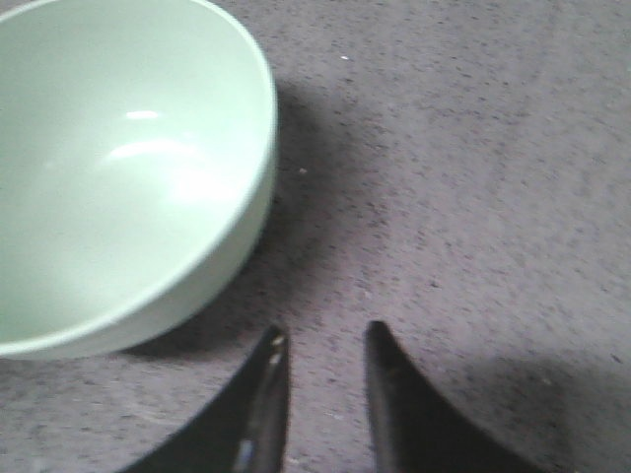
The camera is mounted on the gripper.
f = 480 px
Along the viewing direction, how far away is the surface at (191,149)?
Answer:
About 30.9 centimetres
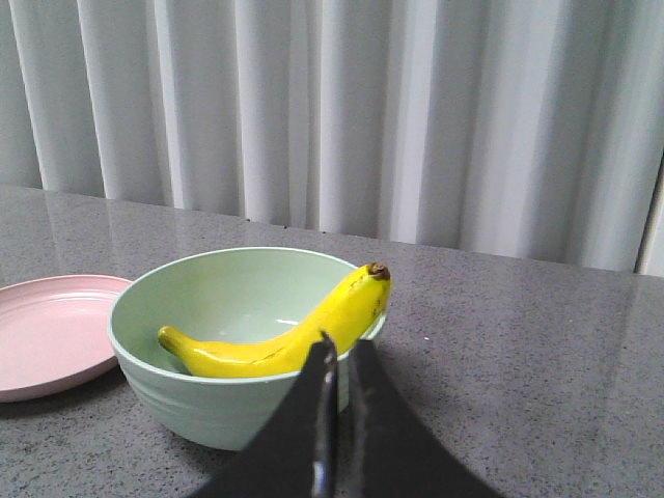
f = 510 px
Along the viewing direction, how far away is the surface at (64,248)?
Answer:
About 70.9 centimetres
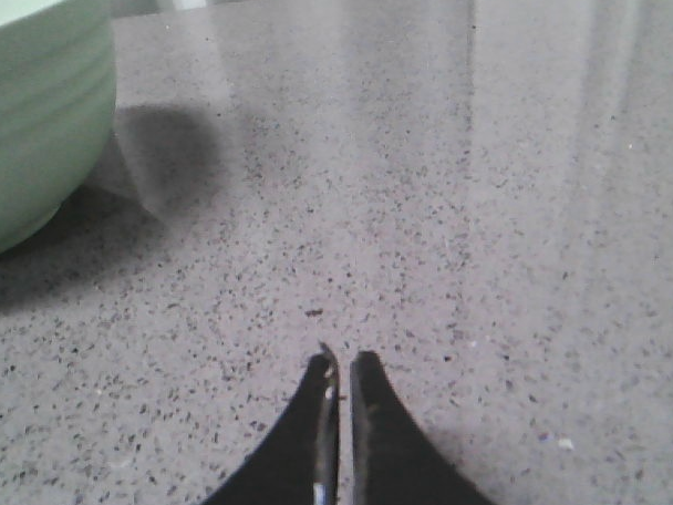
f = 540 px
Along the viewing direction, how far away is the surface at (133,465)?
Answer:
About 15.6 centimetres
